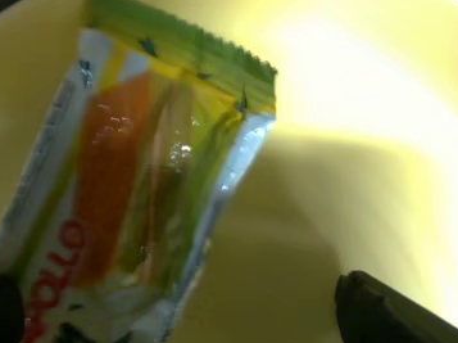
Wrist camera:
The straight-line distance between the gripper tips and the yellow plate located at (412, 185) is 6.5 cm.
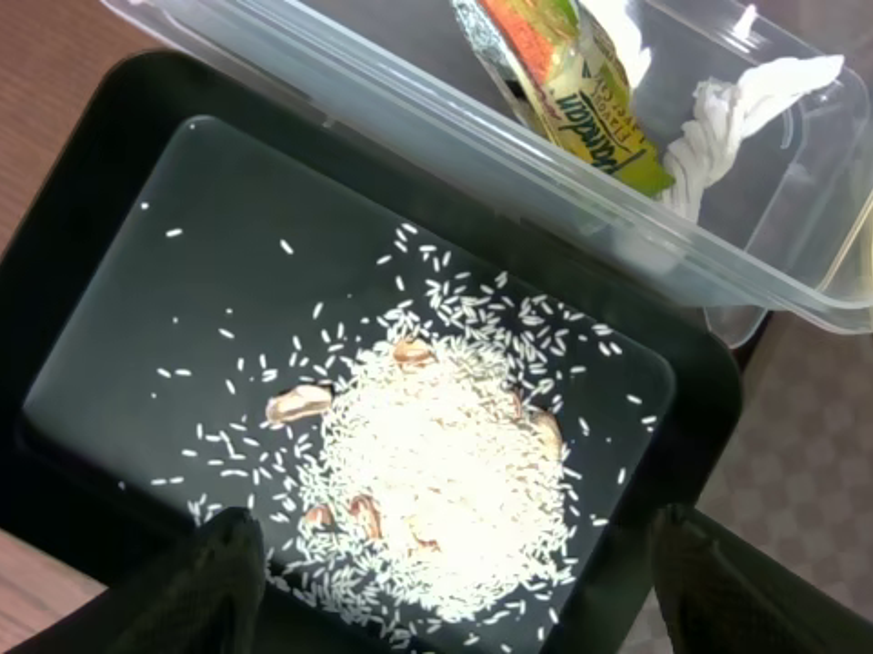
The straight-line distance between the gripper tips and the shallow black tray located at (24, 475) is 23.7 cm.
